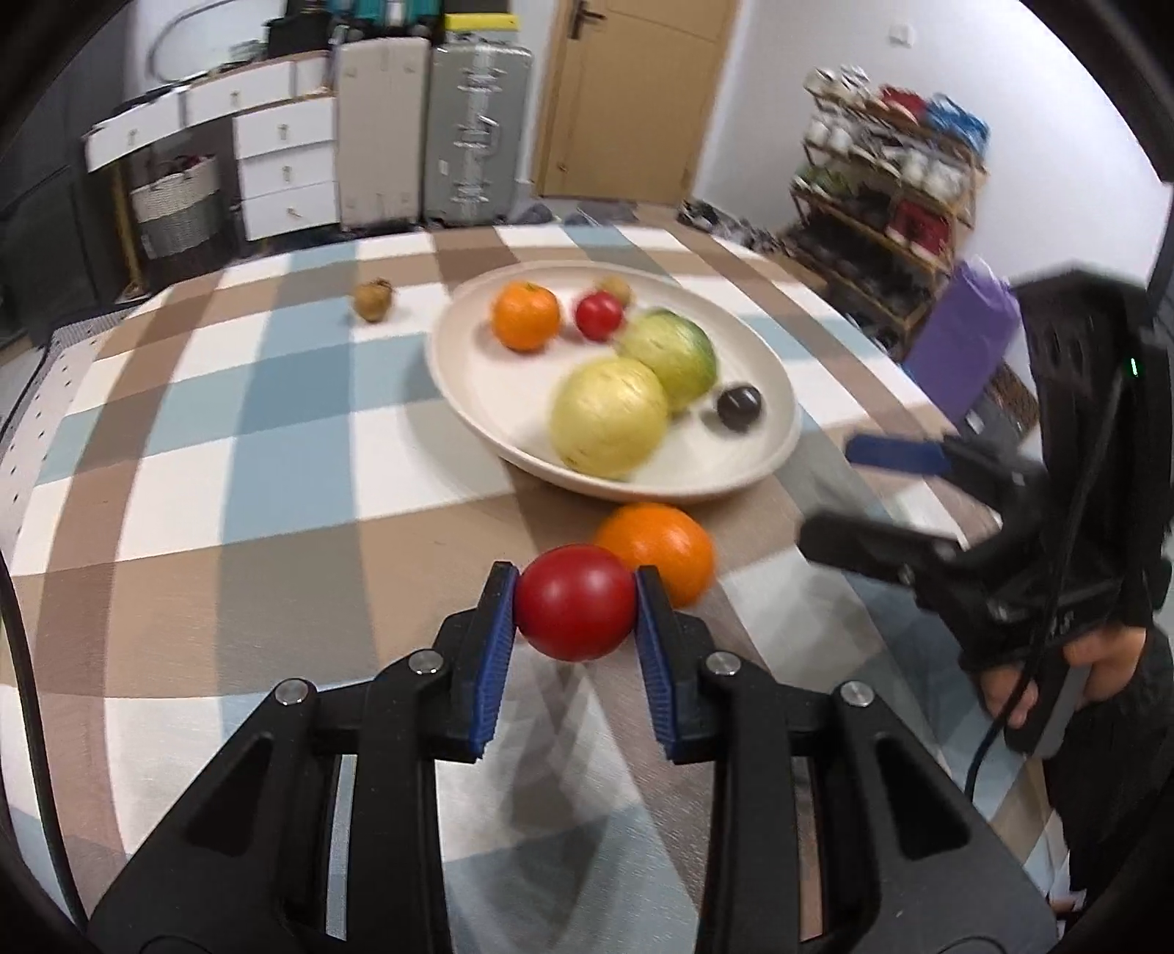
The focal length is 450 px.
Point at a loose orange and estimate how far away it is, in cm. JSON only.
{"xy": [657, 546], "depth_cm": 13.5}
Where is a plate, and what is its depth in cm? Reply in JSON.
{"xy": [763, 470], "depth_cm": 18.0}
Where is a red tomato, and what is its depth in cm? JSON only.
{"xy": [574, 600], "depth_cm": 10.4}
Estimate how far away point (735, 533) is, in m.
0.190
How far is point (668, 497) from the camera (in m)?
0.166
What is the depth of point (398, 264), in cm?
31.8
